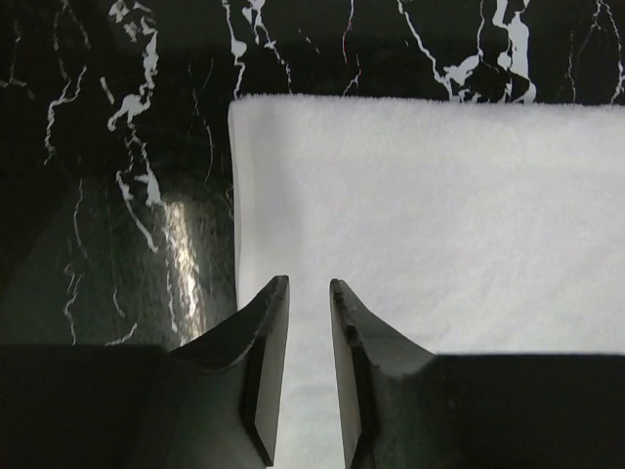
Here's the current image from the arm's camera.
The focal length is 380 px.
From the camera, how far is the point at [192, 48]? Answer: Around 17 cm.
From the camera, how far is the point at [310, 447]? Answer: Around 24 cm.
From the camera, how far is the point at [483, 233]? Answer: Around 22 cm.
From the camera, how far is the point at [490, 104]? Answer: Around 20 cm.
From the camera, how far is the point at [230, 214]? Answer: Around 20 cm.
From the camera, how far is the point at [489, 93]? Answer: Around 20 cm.
